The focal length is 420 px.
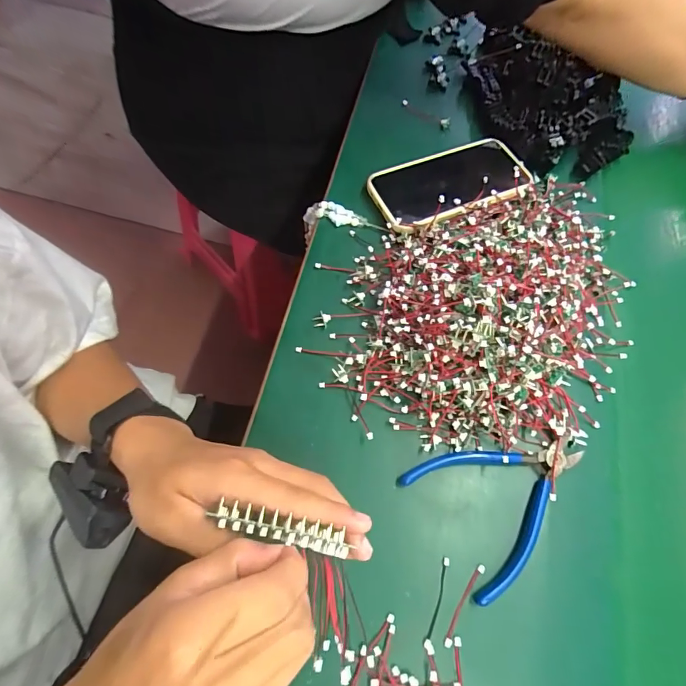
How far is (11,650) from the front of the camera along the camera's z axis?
1.084 feet

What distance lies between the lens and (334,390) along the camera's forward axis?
361mm

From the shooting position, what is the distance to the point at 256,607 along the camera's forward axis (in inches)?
6.98

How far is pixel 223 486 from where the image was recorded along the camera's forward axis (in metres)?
0.23

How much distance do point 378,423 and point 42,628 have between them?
1.097 ft

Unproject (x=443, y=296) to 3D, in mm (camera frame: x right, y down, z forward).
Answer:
(84, -39, 354)

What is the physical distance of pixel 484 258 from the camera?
38.2 centimetres

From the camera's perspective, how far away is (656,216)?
58.9 cm

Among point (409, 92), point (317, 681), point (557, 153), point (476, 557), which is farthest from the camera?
point (409, 92)

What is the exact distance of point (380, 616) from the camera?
297 mm

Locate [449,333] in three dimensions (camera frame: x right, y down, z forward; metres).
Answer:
(0.087, -0.008, 0.347)

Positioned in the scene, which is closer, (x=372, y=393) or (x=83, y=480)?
(x=83, y=480)

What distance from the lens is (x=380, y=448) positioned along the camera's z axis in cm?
34.8

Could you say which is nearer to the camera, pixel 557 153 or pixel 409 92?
pixel 557 153

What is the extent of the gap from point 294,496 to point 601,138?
527 millimetres

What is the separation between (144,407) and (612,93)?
1.917 ft

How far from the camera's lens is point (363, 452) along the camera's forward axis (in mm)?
346

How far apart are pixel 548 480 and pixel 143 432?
303 mm

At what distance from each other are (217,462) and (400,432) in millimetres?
163

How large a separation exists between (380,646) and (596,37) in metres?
0.59

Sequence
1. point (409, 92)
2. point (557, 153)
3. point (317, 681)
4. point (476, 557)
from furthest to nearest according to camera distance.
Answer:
point (409, 92), point (557, 153), point (476, 557), point (317, 681)

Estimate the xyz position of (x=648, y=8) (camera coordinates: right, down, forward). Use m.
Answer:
(0.292, -0.320, 0.404)

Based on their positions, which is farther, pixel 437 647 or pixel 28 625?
pixel 28 625
